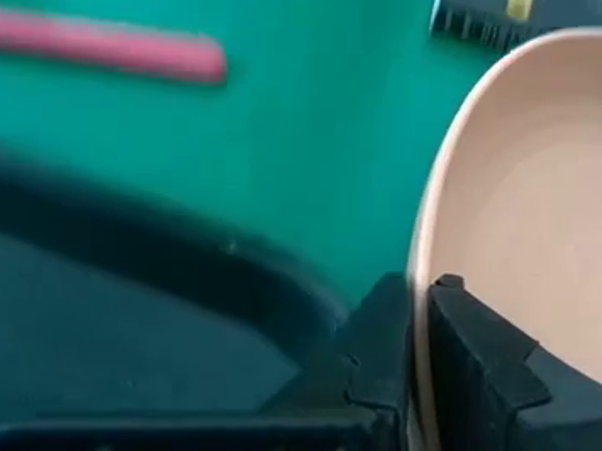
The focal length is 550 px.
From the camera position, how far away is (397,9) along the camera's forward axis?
0.30 m

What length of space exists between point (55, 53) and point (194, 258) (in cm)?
11.8

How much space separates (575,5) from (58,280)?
29.2 cm

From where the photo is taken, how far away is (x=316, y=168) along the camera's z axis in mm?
235

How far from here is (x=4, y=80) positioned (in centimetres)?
23.8

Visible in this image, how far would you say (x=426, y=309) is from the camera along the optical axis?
0.09 metres

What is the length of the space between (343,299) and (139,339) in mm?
69

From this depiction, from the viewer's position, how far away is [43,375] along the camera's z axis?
181 millimetres

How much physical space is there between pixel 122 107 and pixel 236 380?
12.5 centimetres

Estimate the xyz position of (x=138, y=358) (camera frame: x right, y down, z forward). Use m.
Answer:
(-0.052, 0.043, 0.186)

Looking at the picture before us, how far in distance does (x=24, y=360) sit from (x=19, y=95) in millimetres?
112

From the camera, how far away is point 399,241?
0.725ft

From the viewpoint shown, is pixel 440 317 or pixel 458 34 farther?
pixel 458 34

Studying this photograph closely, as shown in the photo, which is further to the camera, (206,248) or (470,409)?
(206,248)

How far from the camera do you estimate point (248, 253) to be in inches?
7.78

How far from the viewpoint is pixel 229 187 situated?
0.739 ft

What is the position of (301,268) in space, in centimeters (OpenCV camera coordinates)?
(0.1, 1.5, 20.0)

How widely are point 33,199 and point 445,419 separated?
0.559ft

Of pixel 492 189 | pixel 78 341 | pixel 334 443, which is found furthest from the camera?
pixel 78 341

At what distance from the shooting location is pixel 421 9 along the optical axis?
0.981 feet

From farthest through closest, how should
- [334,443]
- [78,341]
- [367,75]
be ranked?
1. [367,75]
2. [78,341]
3. [334,443]

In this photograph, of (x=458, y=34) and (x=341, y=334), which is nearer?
(x=341, y=334)

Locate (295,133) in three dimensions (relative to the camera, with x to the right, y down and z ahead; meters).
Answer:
(-0.001, -0.041, 0.244)
